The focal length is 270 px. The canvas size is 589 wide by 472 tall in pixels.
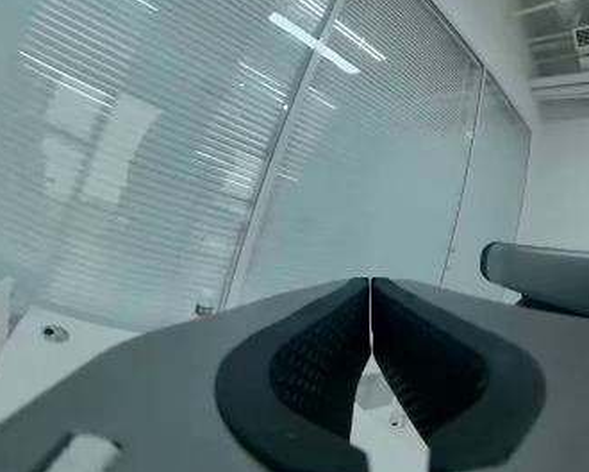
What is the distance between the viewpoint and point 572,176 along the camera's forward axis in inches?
60.84

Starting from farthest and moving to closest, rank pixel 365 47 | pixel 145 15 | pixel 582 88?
pixel 582 88, pixel 365 47, pixel 145 15

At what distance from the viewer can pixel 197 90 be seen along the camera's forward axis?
0.674m

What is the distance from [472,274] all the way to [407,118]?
3.817ft

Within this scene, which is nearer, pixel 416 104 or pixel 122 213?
pixel 122 213

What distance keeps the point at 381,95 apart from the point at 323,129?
315 mm

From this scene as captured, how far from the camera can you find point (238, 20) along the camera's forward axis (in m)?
0.641

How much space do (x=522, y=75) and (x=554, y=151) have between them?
2.630ft

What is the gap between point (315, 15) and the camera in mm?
718

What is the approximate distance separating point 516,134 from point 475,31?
0.962 m

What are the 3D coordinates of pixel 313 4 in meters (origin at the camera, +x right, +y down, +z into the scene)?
(0.024, -0.777, 0.702)

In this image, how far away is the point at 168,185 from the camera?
0.725 meters

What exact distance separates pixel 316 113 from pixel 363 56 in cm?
32.2

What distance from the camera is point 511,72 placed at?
4.485ft

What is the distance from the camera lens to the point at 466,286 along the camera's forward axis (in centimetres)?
156.2

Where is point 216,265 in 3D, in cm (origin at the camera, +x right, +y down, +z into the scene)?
(-23.0, 9.1, 84.7)

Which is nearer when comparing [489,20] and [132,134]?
[132,134]

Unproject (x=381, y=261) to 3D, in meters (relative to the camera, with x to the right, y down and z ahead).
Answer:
(0.360, 0.121, 1.139)

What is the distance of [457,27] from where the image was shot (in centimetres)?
98.5

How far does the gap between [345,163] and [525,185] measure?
2.028 meters

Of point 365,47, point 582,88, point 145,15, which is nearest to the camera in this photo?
point 145,15

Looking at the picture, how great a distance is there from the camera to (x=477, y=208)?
1.433m

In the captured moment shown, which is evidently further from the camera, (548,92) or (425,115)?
(548,92)
